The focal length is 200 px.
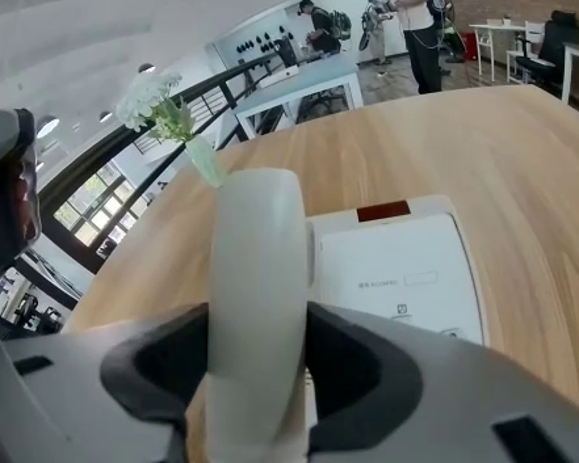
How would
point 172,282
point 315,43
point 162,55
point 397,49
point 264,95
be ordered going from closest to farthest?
1. point 172,282
2. point 264,95
3. point 315,43
4. point 397,49
5. point 162,55

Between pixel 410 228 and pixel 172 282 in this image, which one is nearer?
pixel 410 228

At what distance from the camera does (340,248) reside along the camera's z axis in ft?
0.485

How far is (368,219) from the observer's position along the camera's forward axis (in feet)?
0.491

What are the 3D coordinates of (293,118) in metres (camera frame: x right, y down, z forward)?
(0.083, -1.465, 2.339)

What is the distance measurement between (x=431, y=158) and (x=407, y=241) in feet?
0.708

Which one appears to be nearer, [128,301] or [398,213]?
[398,213]

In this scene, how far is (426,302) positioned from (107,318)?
459 millimetres

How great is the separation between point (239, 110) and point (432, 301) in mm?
1351

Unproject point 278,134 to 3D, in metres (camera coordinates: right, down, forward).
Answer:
(-0.025, -0.274, 0.517)

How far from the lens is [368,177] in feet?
0.921

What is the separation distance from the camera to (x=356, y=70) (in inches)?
32.28

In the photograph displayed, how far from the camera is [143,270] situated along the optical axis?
0.321 meters

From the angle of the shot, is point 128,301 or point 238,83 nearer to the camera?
point 128,301

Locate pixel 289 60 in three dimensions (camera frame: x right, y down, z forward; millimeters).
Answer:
(70, -2166, 2003)

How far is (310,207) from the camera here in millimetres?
285

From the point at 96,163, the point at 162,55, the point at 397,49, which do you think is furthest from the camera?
the point at 162,55

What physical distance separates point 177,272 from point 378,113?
52.8 cm

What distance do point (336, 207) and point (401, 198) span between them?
0.084m

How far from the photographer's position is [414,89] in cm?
209.6

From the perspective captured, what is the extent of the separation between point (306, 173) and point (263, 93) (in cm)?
121.5

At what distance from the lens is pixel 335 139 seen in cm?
38.4

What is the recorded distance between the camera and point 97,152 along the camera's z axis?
0.447 m
